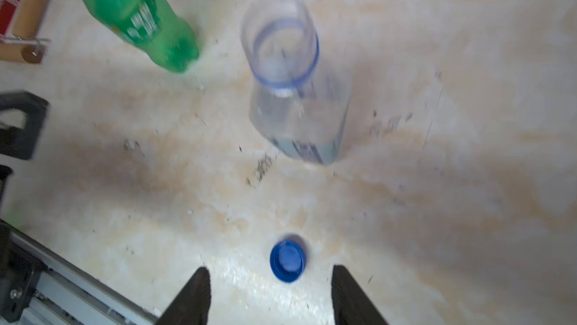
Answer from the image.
Would shoving the green bottle at (124, 1) rightward bring it closer to the middle of the picture? yes
If a printed copy of the photo were rotated by 180 degrees twice, where would the green bottle at (124, 1) be, right or left? left
